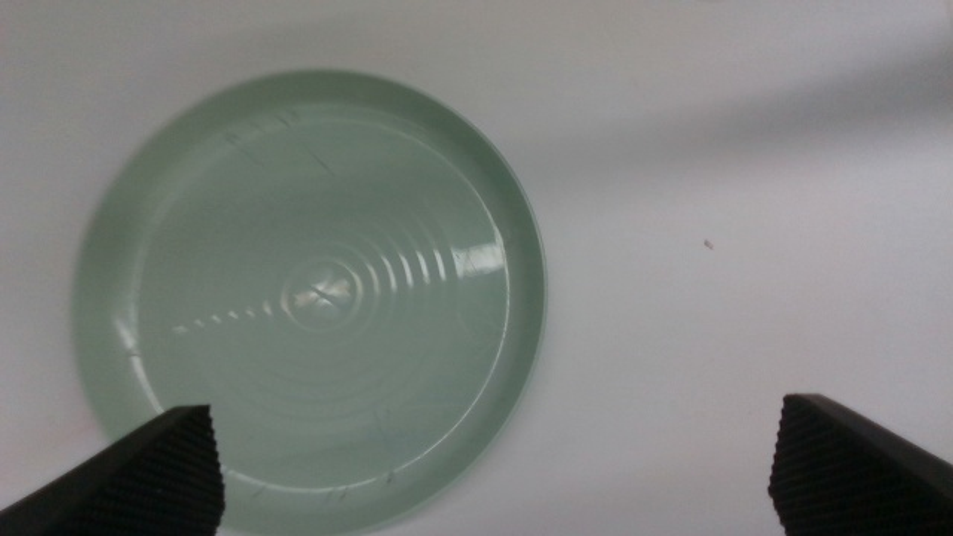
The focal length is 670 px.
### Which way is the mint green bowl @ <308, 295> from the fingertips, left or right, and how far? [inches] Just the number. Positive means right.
-2.8

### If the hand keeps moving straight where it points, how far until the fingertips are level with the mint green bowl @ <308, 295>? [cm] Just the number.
14.6

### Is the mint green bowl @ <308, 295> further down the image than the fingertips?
no

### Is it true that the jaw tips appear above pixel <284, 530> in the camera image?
yes

